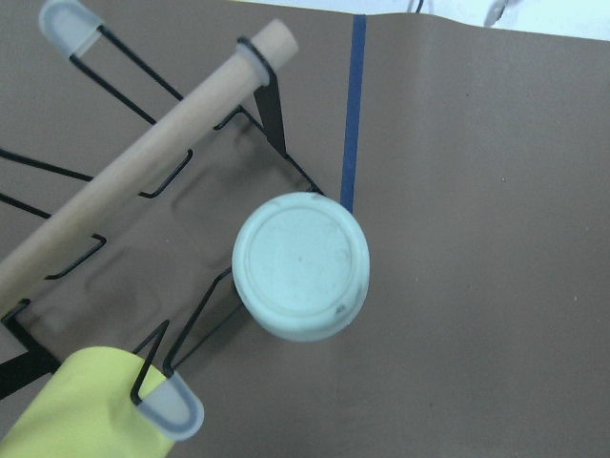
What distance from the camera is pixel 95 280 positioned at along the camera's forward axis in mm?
329

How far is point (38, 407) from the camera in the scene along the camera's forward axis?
20.7 cm

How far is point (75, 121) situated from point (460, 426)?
1.224 ft

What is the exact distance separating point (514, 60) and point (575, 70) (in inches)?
1.97

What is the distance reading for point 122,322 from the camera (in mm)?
329

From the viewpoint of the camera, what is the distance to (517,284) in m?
0.345

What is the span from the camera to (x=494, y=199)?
34.4 cm

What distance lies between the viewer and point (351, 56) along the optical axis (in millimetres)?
341

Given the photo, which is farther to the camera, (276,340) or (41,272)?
(276,340)

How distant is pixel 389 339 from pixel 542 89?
0.752 ft

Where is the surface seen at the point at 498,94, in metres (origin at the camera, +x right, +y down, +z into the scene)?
(0.150, -0.106, 0.345)

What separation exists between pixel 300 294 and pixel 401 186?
19.0 centimetres

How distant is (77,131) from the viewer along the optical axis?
1.084 ft

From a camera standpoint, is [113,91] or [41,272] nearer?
[41,272]

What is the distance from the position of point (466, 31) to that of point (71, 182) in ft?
1.057

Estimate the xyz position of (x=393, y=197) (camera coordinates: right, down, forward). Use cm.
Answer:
(6.7, -2.7, 34.1)

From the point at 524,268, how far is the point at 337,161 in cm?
16.8

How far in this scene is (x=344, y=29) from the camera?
0.341 meters

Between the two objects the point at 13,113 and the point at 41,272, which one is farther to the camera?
the point at 13,113

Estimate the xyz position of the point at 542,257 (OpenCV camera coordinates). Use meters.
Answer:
(0.185, 0.020, 0.346)

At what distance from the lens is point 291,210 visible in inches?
7.16
